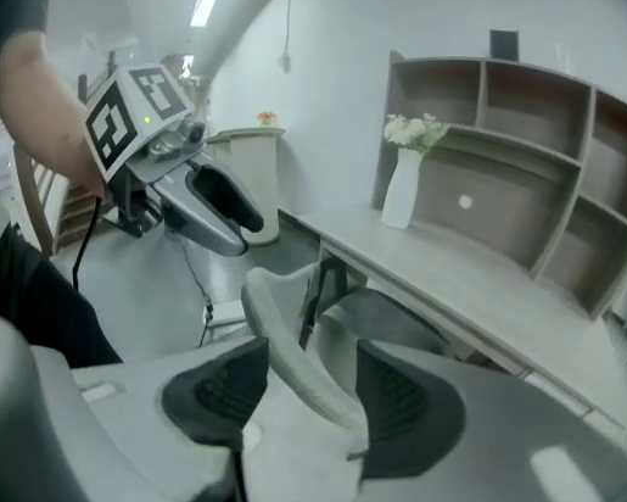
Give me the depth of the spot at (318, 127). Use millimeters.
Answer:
Around 1039 millimeters.
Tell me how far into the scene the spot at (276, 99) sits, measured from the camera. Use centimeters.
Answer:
Around 127.9 centimeters.
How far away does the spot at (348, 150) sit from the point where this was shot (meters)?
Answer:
Around 0.923 meters.
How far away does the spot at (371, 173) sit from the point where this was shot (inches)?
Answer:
Around 33.9 inches.
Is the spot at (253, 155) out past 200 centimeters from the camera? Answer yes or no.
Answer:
No.
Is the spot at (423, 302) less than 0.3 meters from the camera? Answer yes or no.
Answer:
No.
